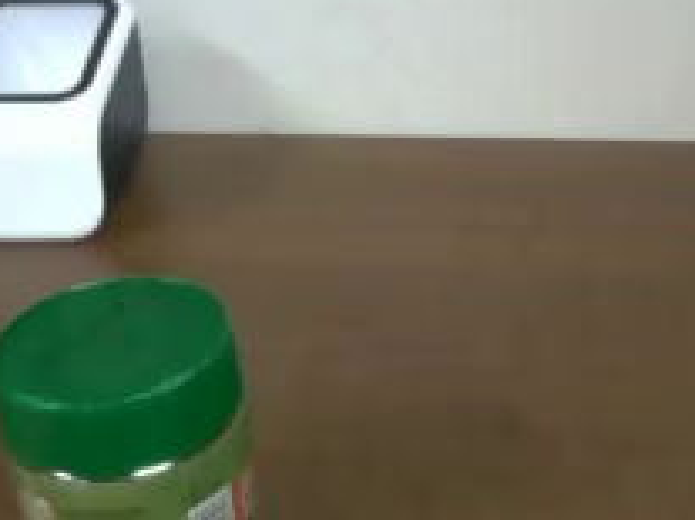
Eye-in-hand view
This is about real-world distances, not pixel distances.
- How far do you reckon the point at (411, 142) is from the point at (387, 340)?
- About 20.6 centimetres
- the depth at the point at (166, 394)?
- About 28.4 centimetres
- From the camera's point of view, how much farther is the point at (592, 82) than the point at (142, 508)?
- About 30.5 centimetres
